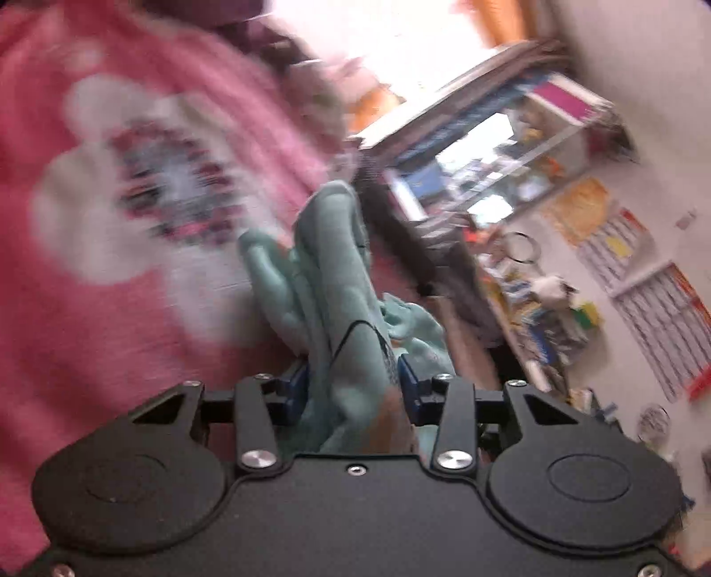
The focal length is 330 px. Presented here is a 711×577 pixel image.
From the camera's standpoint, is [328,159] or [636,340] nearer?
[328,159]

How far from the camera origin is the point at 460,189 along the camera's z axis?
77.91 inches

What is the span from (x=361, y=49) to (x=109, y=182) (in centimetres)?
352.2

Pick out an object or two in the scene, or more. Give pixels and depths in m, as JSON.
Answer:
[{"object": "pink floral blanket", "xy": [89, 310], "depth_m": 0.113}, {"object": "mint-green printed garment", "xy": [338, 284], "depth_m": 0.145}]

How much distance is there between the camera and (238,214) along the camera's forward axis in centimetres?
25.2

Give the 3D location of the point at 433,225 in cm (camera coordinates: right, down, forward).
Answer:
(18.2, -14.4, 77.0)

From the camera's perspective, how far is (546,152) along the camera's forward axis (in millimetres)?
1617

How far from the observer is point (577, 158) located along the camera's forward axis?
1676 millimetres

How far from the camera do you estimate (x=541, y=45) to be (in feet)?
5.67

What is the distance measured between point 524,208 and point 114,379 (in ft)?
7.26

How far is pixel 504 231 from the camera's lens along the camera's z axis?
1931 millimetres

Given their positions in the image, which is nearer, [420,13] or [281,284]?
[281,284]

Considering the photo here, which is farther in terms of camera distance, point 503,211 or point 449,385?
point 503,211

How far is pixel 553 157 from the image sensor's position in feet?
5.61

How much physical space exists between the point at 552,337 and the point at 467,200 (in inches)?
36.09

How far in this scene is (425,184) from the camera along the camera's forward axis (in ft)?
6.94

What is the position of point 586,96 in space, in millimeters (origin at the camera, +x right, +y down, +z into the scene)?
(1505, -1249, 1513)

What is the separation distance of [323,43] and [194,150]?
10.961 feet
